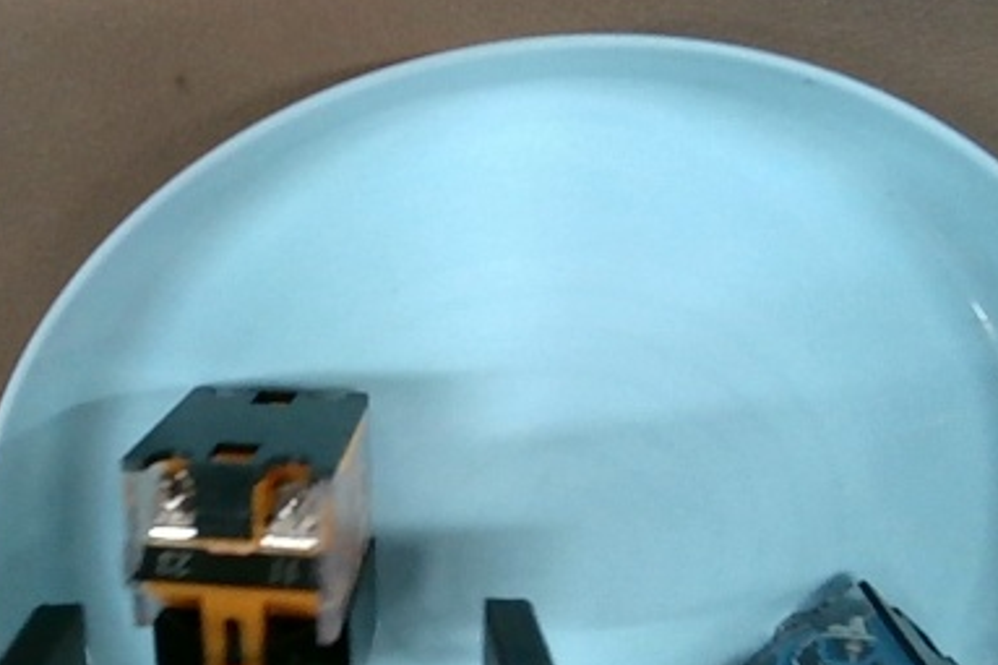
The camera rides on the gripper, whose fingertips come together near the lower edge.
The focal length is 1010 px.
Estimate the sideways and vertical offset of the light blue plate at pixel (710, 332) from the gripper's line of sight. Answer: Depth aside, aligning with the light blue plate at pixel (710, 332) needs a move of 66 mm right and 53 mm up.
